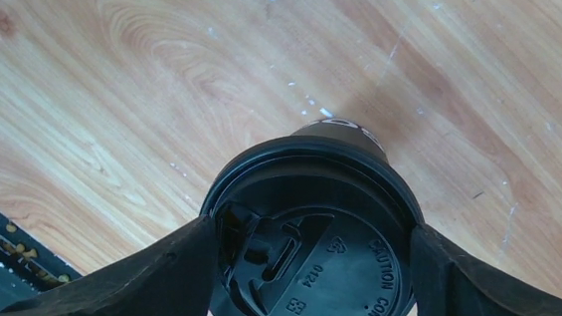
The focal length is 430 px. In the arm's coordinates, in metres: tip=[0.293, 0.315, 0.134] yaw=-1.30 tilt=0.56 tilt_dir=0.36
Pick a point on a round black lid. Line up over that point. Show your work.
Round black lid: pixel (330, 278)
Spot straight below the gripper: (312, 227)
Gap right in the picture ≈ 0.006 m
Gap up in the picture ≈ -0.018 m
Picture right, in the arm's axes = (cos(yaw), sin(yaw)) = (cos(-1.30), sin(-1.30)) = (0.267, -0.964)
Picture up, in the arm's axes = (-sin(yaw), cos(yaw)) = (0.964, 0.267)
Move = gap right * picture right + gap up * picture up = 0.006 * (0.267, -0.964) + (-0.018) * (0.964, 0.267) = (-0.016, -0.011) m
Goal = tip + move = (0.293, 0.315) + (-0.016, -0.011) = (0.277, 0.304) m
Distance to move = sqrt((-0.016)^2 + (-0.011)^2) = 0.019 m
Lined up already (within 0.02 m)? 0.019 < 0.02, so yes
